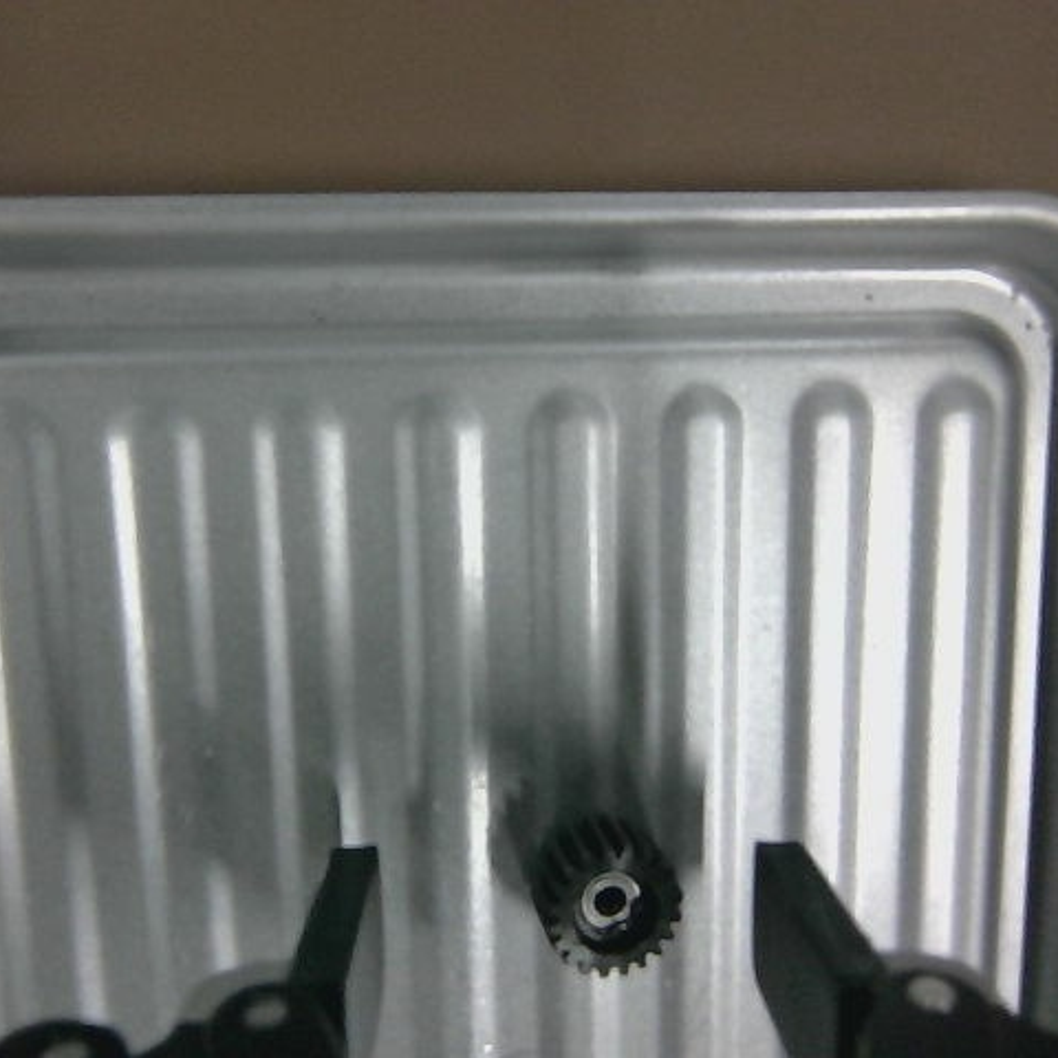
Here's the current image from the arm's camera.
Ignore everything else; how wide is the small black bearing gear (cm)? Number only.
2.2
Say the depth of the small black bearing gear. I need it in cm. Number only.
15.7
